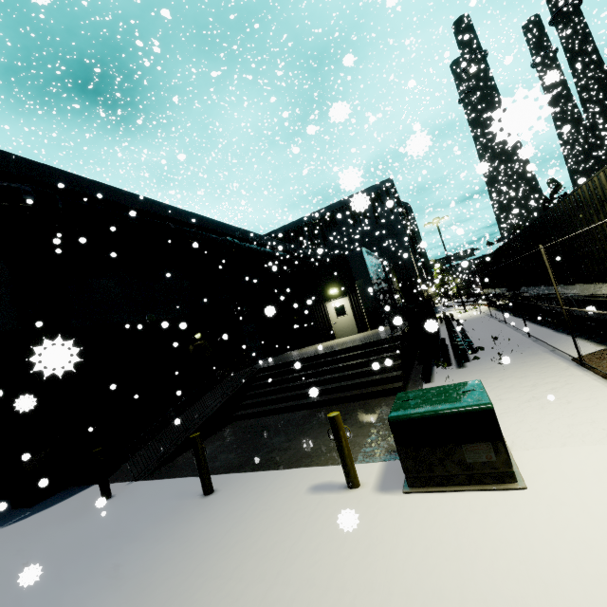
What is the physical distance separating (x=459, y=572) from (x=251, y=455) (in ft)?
18.4

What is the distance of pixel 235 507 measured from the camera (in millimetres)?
5172

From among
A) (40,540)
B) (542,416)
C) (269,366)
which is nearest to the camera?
(542,416)

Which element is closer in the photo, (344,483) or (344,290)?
(344,483)

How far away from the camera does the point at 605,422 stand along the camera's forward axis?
4871mm

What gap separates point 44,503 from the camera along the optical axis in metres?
8.26

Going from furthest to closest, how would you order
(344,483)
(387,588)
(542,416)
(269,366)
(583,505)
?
1. (269,366)
2. (542,416)
3. (344,483)
4. (583,505)
5. (387,588)

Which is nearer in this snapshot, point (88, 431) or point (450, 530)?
point (450, 530)

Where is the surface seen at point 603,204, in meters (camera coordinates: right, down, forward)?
(6.43, -2.12, 6.50)

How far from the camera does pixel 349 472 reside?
4.72 meters

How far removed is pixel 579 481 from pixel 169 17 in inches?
739

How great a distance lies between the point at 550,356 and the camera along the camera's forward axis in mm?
9078

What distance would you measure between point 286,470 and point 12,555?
539 centimetres

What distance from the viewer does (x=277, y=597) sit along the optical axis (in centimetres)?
315

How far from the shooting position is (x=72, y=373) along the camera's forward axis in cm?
1045

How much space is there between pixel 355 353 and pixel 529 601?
9386 millimetres

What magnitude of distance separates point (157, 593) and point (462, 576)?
3.50 m

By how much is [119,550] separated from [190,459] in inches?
150

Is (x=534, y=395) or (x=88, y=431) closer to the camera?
(x=534, y=395)

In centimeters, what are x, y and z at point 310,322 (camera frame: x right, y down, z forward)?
(47, 130, 2023)

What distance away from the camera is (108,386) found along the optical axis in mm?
11367

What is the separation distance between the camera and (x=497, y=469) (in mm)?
3861

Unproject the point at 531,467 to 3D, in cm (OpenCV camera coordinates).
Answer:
(305, 219, 405)
